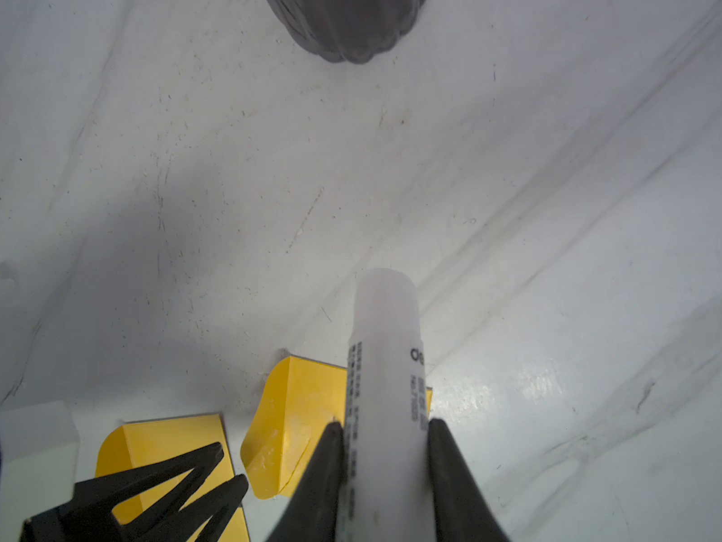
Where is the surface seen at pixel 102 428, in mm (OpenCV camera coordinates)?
(-247, 141, 313)

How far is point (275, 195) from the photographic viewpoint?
9.26 inches

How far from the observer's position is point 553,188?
0.178 metres

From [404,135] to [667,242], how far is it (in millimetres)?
169

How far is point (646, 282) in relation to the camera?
168mm

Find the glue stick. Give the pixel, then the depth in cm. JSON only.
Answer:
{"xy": [387, 375], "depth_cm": 8.7}

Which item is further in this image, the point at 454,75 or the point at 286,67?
the point at 286,67

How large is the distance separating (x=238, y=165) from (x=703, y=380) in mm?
335

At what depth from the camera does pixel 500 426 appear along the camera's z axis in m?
0.202

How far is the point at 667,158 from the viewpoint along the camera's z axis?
15.9 centimetres

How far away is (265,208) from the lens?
0.783 feet

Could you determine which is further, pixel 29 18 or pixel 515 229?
pixel 29 18

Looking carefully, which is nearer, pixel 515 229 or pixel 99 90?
pixel 515 229

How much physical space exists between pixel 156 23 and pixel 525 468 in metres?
0.416

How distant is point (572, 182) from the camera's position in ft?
0.574

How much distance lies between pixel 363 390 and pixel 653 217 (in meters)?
0.197

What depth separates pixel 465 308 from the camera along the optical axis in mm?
201

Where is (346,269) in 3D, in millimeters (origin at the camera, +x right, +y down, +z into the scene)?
(-9, -1, 224)
